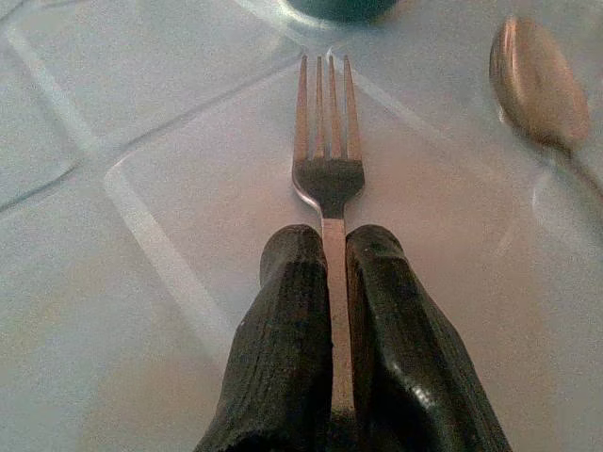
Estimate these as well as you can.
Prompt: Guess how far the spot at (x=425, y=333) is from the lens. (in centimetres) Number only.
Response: 6.2

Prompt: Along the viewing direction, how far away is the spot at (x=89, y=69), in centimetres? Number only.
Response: 14.6

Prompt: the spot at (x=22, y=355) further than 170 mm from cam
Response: No.

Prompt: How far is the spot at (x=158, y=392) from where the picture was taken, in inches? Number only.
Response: 3.5

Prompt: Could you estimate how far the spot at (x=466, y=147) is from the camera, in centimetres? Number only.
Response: 14.1

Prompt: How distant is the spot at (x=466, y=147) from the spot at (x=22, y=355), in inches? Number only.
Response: 5.9

